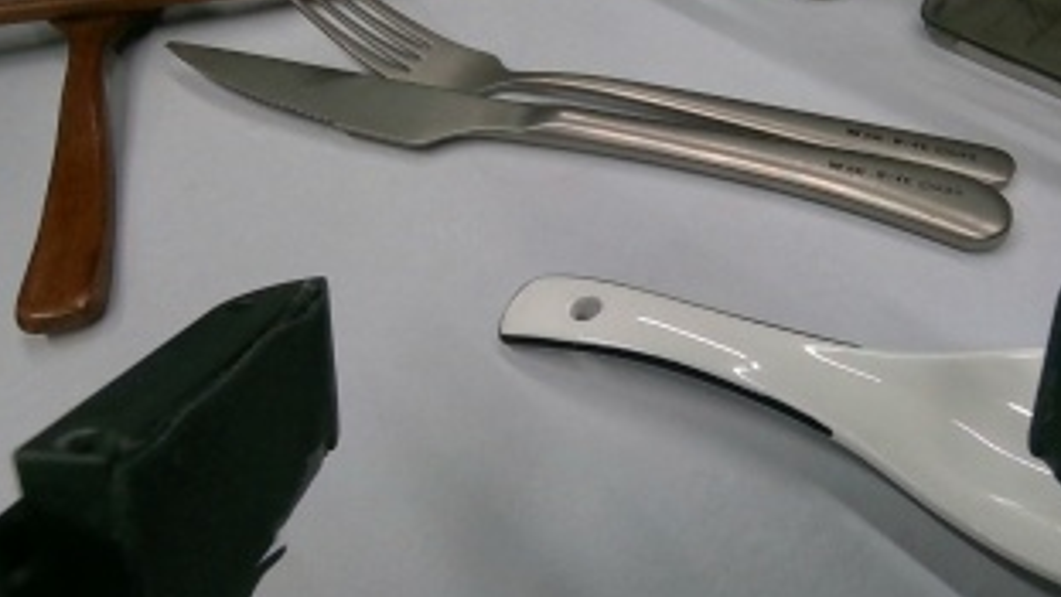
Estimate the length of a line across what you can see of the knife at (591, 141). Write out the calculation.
Actual span ≈ 21.5 cm
Endpoints: (199, 69), (1011, 219)
Apparent span = √((1011 − 199)² + (219 − 69)²) = 826 px
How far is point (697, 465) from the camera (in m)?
0.13
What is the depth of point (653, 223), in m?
0.17
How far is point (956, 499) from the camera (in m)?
0.12
